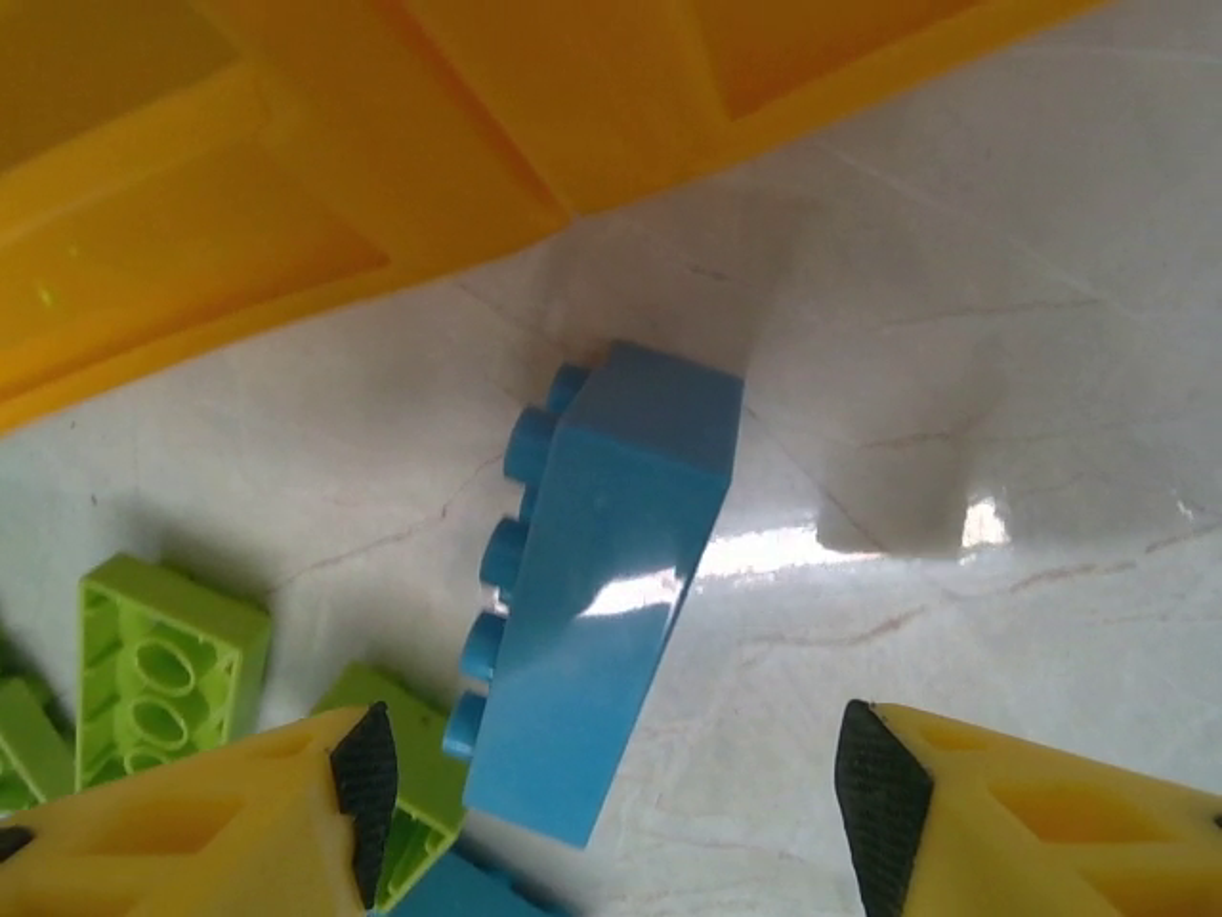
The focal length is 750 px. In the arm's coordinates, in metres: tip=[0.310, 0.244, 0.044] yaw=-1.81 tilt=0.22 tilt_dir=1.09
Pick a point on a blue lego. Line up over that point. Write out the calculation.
Blue lego: at (602, 583)
Going straight down, the gripper lands at: (617, 733)
Offset right in the image ≈ -0.001 m
Offset up in the image ≈ 0.022 m
Image right, in the arm's axes = (cos(yaw), sin(yaw)) = (cos(-1.81), sin(-1.81)) = (-0.237, -0.972)
Image up, in the arm's axes = (-sin(yaw), cos(yaw)) = (0.972, -0.237)
Move = offset right * image right + offset up * image up = -0.001 * (-0.237, -0.972) + 0.022 * (0.972, -0.237) = (0.022, -0.004) m
Goal = tip + move = (0.310, 0.244) + (0.022, -0.004) = (0.332, 0.240) m
Length of the move = sqrt(0.022^2 + (-0.004)^2) = 0.022 m
Already lined up (within 0.02 m)? 0.022 >= 0.02, so no
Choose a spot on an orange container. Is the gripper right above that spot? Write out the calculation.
Orange container: at (382, 115)
Going straight down, the gripper lands at: (617, 733)
Offset right in the image ≈ -0.013 m
Offset up in the image ≈ 0.071 m
Image right, in the arm's axes = (cos(yaw), sin(yaw)) = (cos(-1.81), sin(-1.81)) = (-0.237, -0.972)
Image up, in the arm's axes = (-sin(yaw), cos(yaw)) = (0.972, -0.237)
Move = offset right * image right + offset up * image up = -0.013 * (-0.237, -0.972) + 0.071 * (0.972, -0.237) = (0.072, -0.004) m
Goal = tip + move = (0.310, 0.244) + (0.072, -0.004) = (0.382, 0.240) m
Length of the move = sqrt(0.072^2 + (-0.004)^2) = 0.072 m
Lined up (within 0.02 m)? 0.072 >= 0.02, so no
